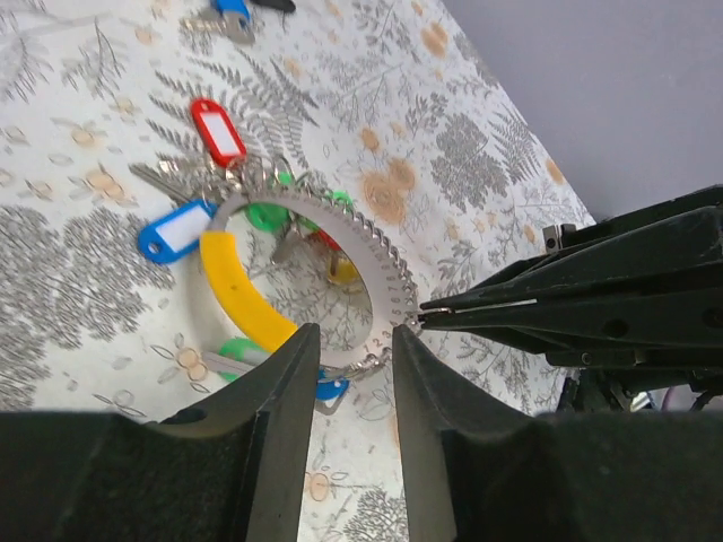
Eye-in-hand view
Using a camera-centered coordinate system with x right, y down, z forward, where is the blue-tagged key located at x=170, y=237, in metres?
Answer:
(-0.095, -0.019, 0.213)
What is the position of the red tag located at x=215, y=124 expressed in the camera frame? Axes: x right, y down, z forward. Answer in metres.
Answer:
(-0.089, -0.091, 0.261)
